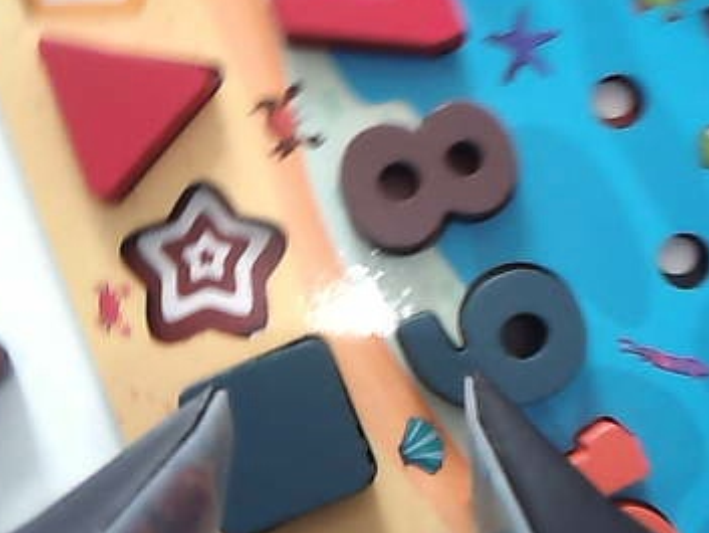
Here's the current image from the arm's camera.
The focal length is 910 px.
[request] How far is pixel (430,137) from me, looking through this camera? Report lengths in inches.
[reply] The camera sees pixel (430,137) at a depth of 7.5in.
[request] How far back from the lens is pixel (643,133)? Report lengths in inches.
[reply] From the lens, pixel (643,133) is about 7.9in away.
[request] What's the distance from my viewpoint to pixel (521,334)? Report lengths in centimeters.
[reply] The distance from the camera to pixel (521,334) is 19.4cm.
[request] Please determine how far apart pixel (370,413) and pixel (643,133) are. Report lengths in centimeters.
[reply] The distance from pixel (370,413) to pixel (643,133) is 8.6cm.
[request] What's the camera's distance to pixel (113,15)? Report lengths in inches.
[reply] From the lens, pixel (113,15) is about 7.9in away.
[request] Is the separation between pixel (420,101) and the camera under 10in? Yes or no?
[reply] Yes.
